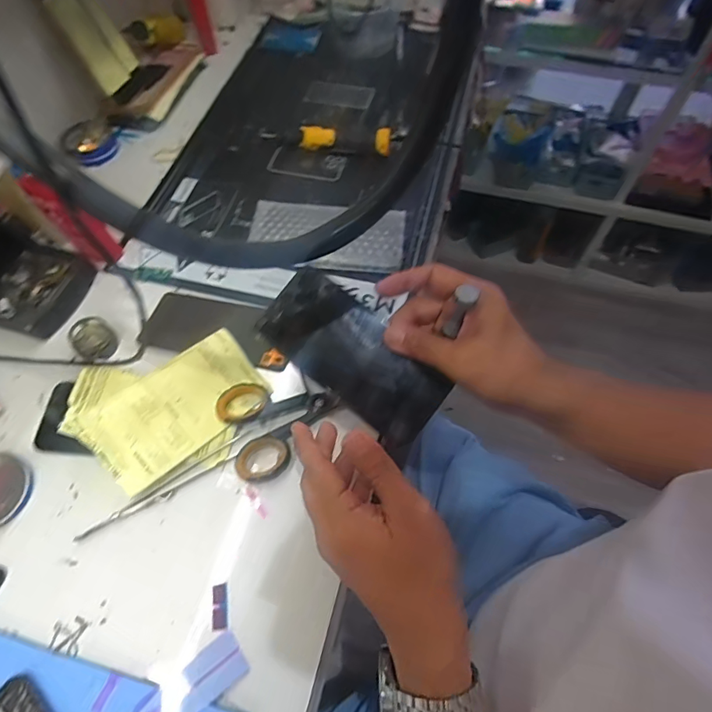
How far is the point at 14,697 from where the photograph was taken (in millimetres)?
310

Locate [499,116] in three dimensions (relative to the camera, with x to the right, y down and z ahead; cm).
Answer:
(38.4, -64.2, 124.6)

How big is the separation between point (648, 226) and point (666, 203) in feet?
0.244

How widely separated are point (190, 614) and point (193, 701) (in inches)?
2.12

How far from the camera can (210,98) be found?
2.213 ft

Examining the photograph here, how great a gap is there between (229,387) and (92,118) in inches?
18.01

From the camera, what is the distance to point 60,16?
0.548 metres

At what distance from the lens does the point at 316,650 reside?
1.119ft

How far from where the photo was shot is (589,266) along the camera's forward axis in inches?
56.41

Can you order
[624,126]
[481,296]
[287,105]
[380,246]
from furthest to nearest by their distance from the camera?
[624,126] → [287,105] → [380,246] → [481,296]

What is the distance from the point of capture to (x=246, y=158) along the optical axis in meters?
0.597

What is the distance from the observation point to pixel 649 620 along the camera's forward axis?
0.255 meters

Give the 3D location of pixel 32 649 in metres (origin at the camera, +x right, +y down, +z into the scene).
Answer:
(-0.230, 0.209, 0.332)

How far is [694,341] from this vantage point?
1494 mm

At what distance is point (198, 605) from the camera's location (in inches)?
13.81

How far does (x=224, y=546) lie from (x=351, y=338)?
0.639 feet

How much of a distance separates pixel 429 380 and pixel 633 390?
0.173 m

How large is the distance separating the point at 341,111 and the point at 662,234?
1.151 metres

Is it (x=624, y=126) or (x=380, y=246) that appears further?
(x=624, y=126)

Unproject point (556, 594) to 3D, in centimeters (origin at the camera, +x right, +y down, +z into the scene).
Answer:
(15.4, 18.3, 35.7)

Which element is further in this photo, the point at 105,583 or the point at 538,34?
the point at 538,34

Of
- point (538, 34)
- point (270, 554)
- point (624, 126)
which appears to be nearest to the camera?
point (270, 554)

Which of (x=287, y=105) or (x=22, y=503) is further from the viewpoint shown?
(x=287, y=105)
